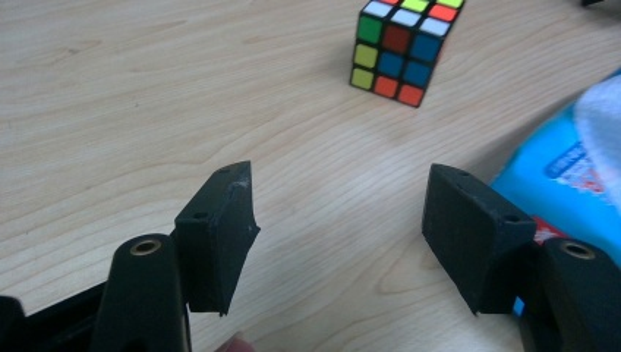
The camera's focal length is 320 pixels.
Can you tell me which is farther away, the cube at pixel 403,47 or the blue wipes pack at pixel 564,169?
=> cube
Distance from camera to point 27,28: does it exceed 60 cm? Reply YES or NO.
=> NO.
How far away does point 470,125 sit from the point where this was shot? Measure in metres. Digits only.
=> 0.225
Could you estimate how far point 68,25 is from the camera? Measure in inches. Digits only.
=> 11.0
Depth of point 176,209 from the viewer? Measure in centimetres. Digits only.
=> 18.1
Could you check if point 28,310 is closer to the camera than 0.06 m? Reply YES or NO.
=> NO.
